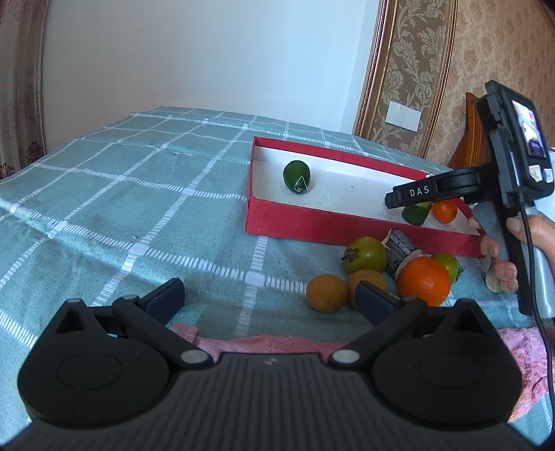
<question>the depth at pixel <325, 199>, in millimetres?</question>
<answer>roughly 290 mm</answer>
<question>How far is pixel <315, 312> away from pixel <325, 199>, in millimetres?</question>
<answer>roughly 161 mm</answer>
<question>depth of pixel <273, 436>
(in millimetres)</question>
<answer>roughly 35 mm</answer>
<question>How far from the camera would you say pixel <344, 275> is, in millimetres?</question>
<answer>roughly 191 mm</answer>
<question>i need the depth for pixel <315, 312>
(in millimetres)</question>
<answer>roughly 156 mm</answer>
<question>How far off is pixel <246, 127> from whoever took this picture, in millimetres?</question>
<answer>roughly 526 mm</answer>
